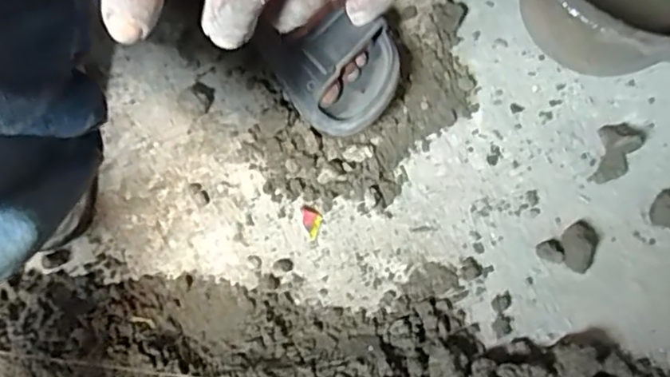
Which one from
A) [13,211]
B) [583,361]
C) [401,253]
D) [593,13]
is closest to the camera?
[13,211]

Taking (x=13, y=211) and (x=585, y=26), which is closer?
(x=13, y=211)

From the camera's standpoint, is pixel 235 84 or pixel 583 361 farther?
pixel 235 84

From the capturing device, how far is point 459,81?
2.004 ft

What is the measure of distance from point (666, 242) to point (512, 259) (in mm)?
144

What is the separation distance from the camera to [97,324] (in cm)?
53.4

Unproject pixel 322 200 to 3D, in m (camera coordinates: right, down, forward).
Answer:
(-0.012, 0.011, 0.585)

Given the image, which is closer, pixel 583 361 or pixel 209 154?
pixel 583 361

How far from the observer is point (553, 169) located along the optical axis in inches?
23.35

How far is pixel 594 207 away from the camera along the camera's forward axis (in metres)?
0.583

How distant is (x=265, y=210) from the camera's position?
1.920 ft

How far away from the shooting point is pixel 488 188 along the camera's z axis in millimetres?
586

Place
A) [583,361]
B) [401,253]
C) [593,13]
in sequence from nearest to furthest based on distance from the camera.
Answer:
[593,13] → [583,361] → [401,253]

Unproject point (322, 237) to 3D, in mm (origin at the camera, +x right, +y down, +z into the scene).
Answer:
(-12, 46, 578)

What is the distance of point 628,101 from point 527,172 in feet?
0.430

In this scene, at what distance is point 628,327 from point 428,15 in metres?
0.352

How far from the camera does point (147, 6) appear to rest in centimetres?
18.2

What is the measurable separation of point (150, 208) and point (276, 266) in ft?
0.439

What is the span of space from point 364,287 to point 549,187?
20.2 centimetres

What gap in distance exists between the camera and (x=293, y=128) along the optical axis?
59.2 cm

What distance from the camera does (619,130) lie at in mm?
588

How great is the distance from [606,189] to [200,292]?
1.291 ft

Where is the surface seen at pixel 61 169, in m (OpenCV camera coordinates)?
(-0.127, -0.009, 0.286)
